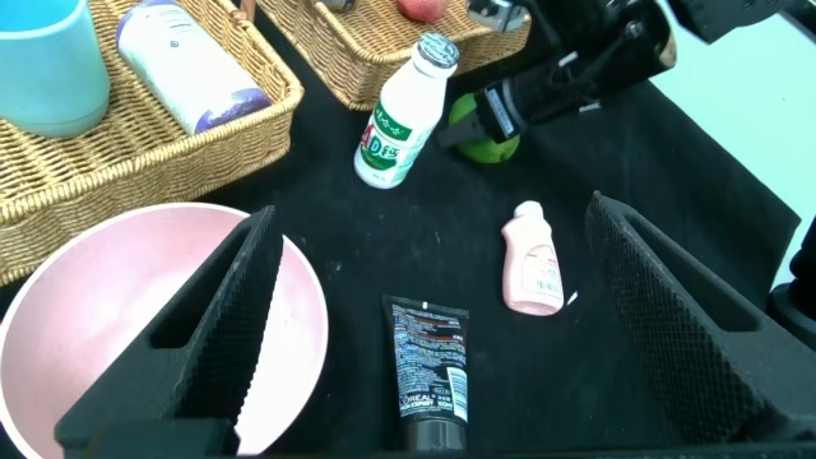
In reality, the pale pink bottle is 0.05 m wide.
